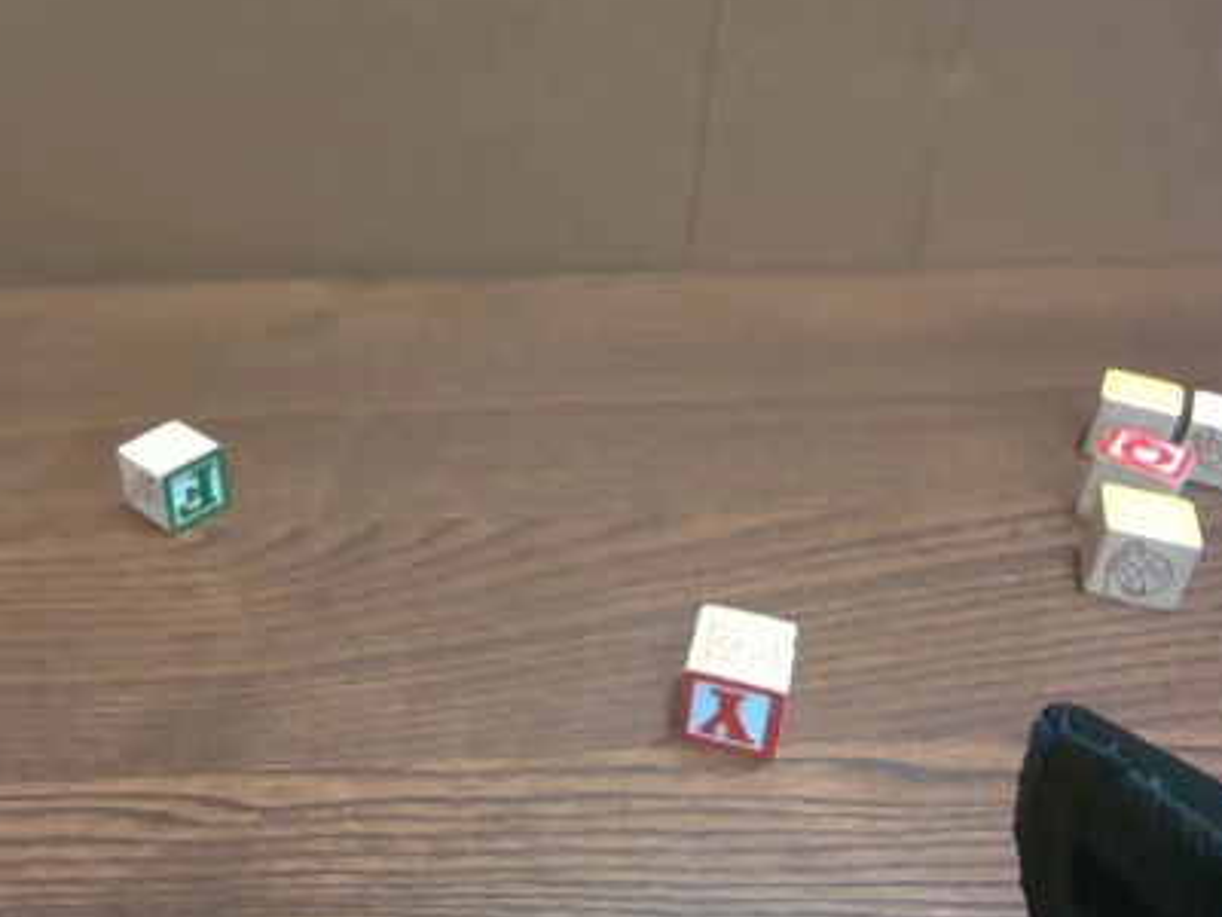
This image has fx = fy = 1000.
Q1. To grasp the lettered block located at 740,646, what opening width is needed?
A1. 1.1 inches

